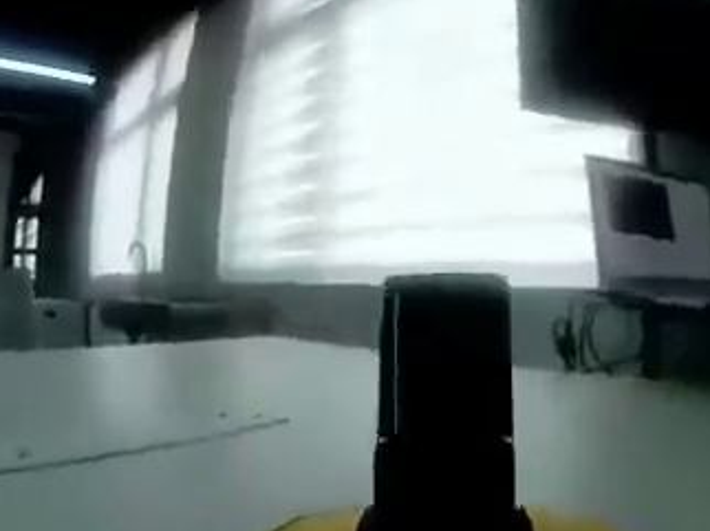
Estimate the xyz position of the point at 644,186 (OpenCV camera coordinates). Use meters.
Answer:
(0.554, -0.168, 0.775)

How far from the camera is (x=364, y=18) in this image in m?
1.68

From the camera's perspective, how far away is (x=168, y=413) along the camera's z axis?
1.491 ft

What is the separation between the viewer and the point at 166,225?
8.653 feet

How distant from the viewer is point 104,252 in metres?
3.40

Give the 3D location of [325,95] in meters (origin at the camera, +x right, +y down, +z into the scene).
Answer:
(-0.132, -0.678, 1.787)

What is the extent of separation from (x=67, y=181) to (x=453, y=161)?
4765 millimetres

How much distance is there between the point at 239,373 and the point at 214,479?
0.40m

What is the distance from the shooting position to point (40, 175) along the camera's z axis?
14.631 feet

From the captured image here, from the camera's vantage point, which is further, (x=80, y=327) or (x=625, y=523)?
(x=80, y=327)

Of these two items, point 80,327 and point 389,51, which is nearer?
point 389,51

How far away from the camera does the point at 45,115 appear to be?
3.87 m

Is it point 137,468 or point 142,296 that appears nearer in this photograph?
point 137,468

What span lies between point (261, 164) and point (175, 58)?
1.47 meters

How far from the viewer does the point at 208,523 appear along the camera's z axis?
0.23 meters

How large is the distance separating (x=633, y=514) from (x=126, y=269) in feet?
11.00

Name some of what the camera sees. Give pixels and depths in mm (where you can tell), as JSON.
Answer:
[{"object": "thin pale strip", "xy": [122, 446], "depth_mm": 347}, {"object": "laptop", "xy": [655, 223], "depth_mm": 762}, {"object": "monitor", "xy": [649, 53], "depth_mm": 701}, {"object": "white table", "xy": [34, 527]}]

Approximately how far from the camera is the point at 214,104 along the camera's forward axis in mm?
2355
